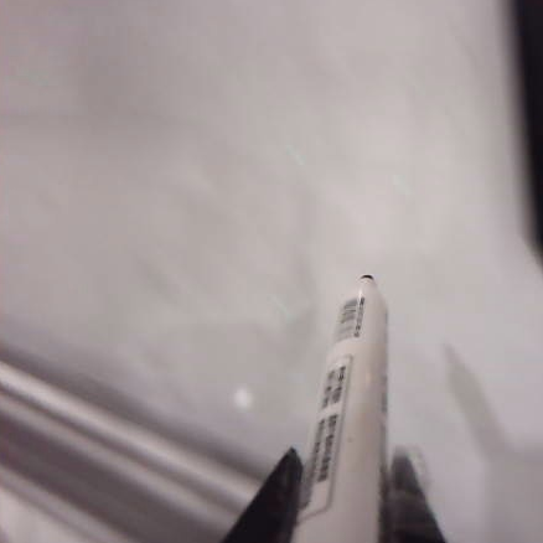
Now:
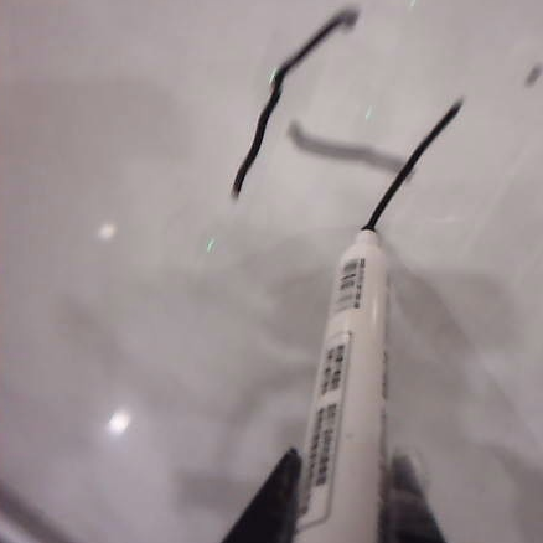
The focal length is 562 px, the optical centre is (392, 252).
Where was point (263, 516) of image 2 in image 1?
on the gripper
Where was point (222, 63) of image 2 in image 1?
[171, 40]
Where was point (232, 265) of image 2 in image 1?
[201, 151]
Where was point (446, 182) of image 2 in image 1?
[282, 48]
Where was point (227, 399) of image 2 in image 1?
[220, 242]
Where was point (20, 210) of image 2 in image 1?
[97, 174]
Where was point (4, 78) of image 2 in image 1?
[78, 101]
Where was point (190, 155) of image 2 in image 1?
[168, 97]
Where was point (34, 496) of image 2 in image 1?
[133, 386]
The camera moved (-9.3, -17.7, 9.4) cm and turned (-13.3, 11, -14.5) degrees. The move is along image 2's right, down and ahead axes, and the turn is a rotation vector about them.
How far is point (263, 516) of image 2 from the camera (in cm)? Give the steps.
Match in image 1: it moves with the camera, so can't triangulate
Depth ≈ 8.1 cm
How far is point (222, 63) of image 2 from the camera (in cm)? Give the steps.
Match in image 1: (171, 40)
Lens distortion: small
With the camera's turn undone = (171, 40) rotated by (13.3, -11, 14.5) degrees = (87, -239)
Shift in y = -239 - 63 = -302 px
Pixels from centre = -239 - 252 = -491 px
Depth = (focal length * move down - pixels from centre * move ahead) / shift = (562 * (-17.7) - (-491) * 9.4) / (-302) = (-9947.4 - (-4615.4)) / (-302) = -5332 / (-302) = 17.7 cm
